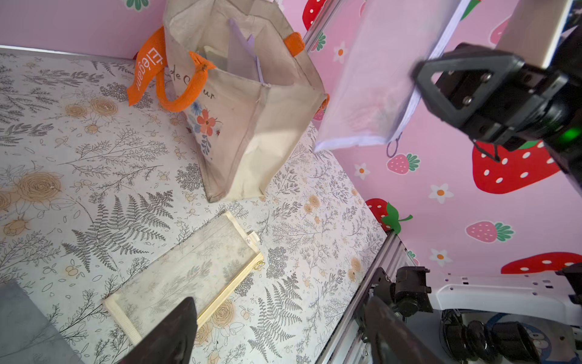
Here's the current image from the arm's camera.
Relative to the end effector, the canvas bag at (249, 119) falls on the left.
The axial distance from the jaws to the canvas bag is 24.3 cm.
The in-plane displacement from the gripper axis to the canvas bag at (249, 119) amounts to 5.0 cm to the left and 3.8 cm up.
